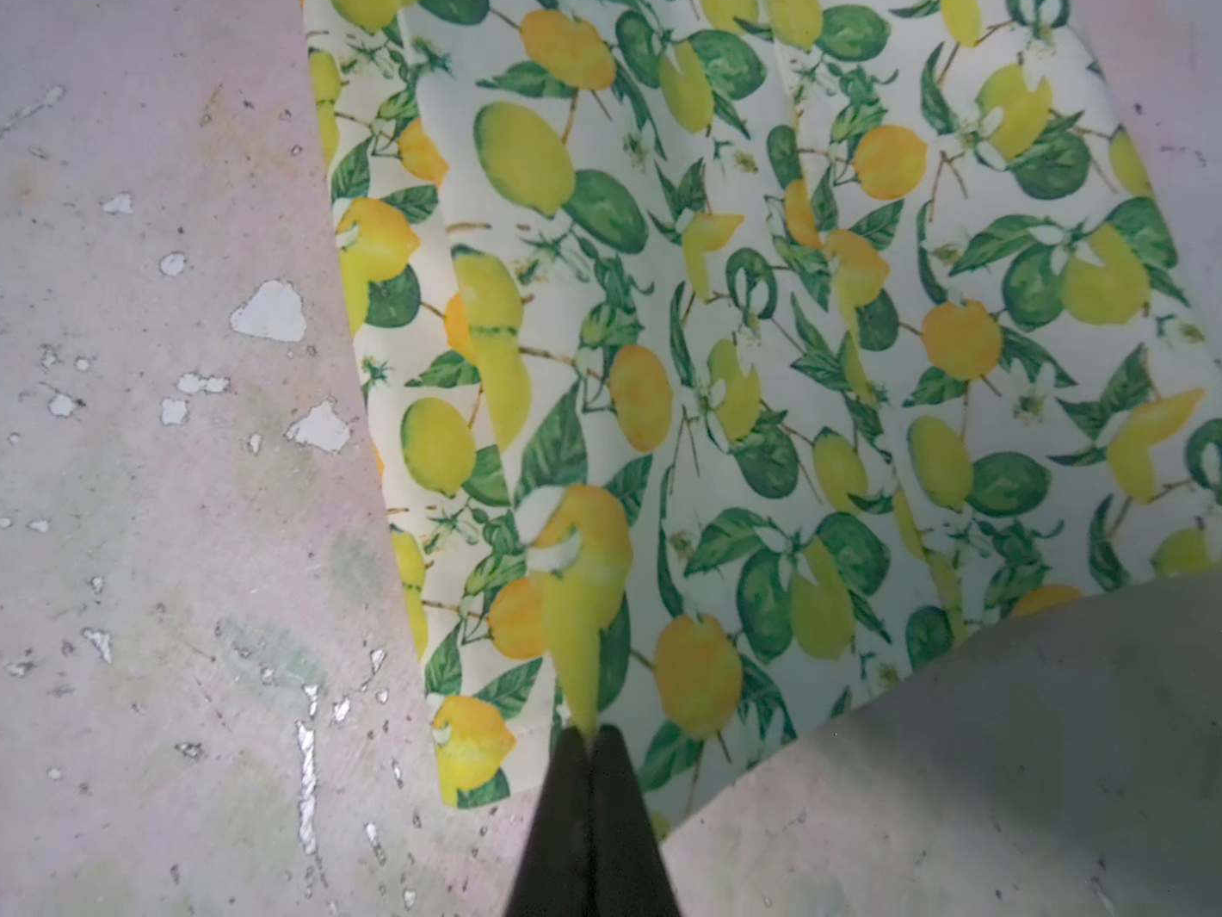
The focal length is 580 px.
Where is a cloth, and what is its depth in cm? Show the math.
Position in the image: (795, 387)
Edges: (361, 379), (1164, 221)
Apparent size = sqrt((1164 - 361)**2 + (379 - 221)**2) = 818 px
Real size ~ 24.7 cm
Distance = focal length * real size / apparent size = 580 * 24.7 / 818 = 17.5 cm
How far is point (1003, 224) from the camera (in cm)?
17.9
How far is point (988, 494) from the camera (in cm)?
17.3
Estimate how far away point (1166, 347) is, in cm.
17.6
